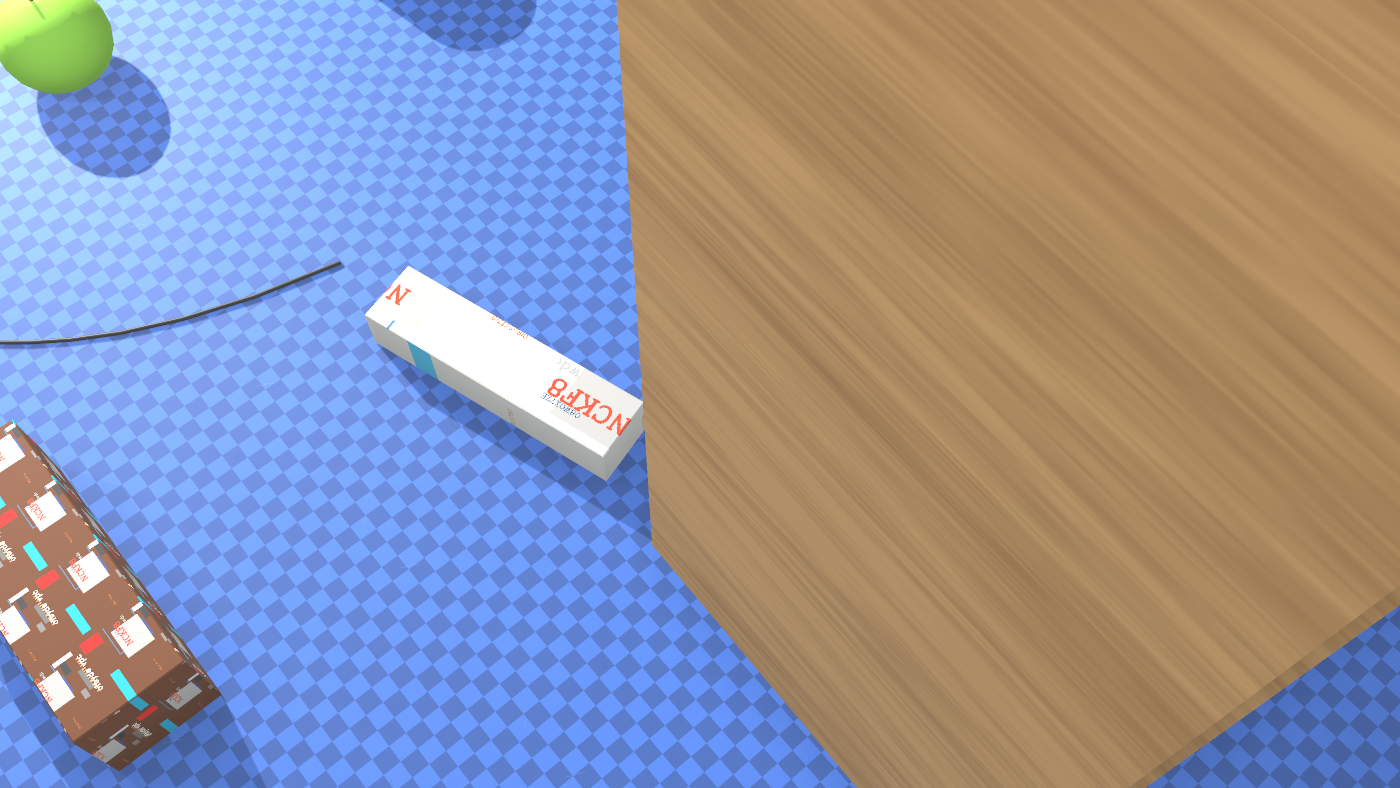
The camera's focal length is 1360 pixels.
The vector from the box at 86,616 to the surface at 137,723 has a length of 2.7 in.
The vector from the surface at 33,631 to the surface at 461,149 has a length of 17.7 in.
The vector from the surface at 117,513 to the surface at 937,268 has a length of 26.7 in.
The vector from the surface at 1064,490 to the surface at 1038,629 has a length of 3.5 in.
